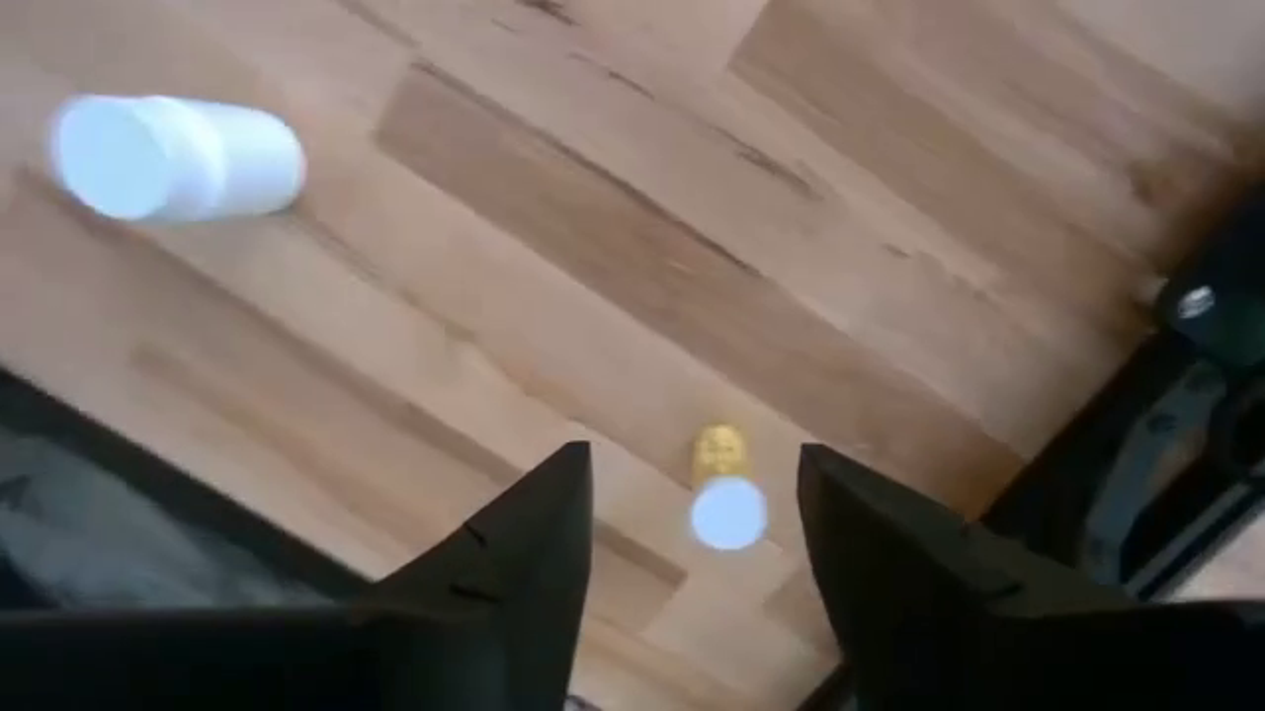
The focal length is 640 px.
Edge to edge, how wide is the small yellowish bottle? Probably around 0.022 metres.
What depth would a depth sensor at the camera report for the small yellowish bottle? Roughly 0.220 metres.
